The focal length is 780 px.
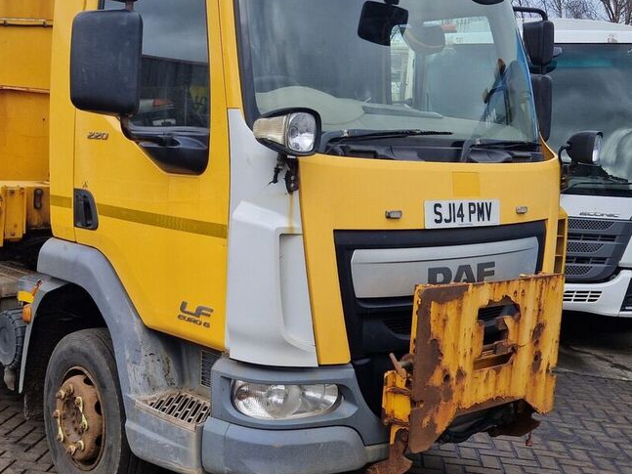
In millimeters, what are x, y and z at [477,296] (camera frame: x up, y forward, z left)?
(-235, 3260, -638)

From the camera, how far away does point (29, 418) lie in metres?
4.47

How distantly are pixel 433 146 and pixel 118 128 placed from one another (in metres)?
1.39

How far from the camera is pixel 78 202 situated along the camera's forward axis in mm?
3772

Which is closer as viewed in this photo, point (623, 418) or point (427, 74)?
point (427, 74)

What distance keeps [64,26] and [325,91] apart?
5.12ft

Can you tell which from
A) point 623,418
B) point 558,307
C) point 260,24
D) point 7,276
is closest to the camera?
point 260,24

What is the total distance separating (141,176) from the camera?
3.37m

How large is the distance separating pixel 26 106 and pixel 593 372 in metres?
5.30

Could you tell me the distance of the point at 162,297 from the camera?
10.8 feet

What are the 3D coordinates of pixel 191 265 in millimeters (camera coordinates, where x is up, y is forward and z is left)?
(-114, 3149, 506)

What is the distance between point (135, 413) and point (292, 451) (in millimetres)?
752

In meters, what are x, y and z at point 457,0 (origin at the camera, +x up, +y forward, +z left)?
(1.11, 3.71, -0.66)

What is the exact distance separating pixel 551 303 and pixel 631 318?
4882 mm

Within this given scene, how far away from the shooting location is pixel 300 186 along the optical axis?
2.87 metres

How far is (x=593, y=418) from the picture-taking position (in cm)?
590

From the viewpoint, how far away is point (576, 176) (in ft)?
25.3

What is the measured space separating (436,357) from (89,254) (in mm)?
1682

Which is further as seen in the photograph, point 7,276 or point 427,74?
point 7,276

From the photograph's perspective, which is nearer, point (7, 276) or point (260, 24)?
point (260, 24)

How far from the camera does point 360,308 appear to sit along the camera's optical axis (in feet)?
10.2

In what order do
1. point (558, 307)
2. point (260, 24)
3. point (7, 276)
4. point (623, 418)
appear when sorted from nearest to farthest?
point (260, 24) → point (558, 307) → point (7, 276) → point (623, 418)

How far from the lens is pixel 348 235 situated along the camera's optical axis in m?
3.01
